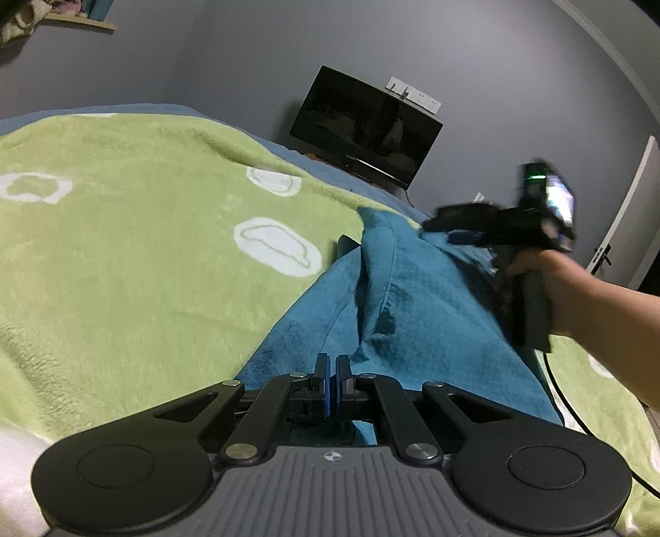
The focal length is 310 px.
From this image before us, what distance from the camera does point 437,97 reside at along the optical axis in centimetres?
167.5

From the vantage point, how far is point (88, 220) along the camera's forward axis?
224 millimetres

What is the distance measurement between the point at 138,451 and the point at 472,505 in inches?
2.73

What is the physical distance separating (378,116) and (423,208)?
693mm

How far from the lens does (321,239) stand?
460 mm

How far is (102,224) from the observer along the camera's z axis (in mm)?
232

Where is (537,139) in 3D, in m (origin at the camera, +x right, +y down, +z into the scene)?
(1.445, -1.032, 1.651)

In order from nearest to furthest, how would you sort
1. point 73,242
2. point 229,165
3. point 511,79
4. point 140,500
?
point 140,500 < point 73,242 < point 229,165 < point 511,79

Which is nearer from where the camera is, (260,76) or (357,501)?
(357,501)

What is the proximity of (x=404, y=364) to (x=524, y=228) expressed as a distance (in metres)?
0.191

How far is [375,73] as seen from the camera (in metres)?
1.658

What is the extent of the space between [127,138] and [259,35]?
6.299 feet

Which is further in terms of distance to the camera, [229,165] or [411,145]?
[411,145]

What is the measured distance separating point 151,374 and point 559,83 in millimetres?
2661

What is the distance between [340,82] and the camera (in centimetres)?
158.1

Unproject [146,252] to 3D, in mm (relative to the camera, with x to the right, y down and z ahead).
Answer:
(-171, -29, 240)

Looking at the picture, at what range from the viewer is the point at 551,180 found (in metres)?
0.246

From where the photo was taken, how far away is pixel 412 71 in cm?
162.0

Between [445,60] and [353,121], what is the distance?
0.814 meters

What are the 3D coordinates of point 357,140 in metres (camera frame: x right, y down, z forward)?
(0.137, -0.884, 1.743)

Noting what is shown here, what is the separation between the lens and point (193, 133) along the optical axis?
50.9 centimetres

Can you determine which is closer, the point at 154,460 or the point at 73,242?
the point at 154,460

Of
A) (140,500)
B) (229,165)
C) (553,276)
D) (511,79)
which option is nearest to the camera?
(140,500)
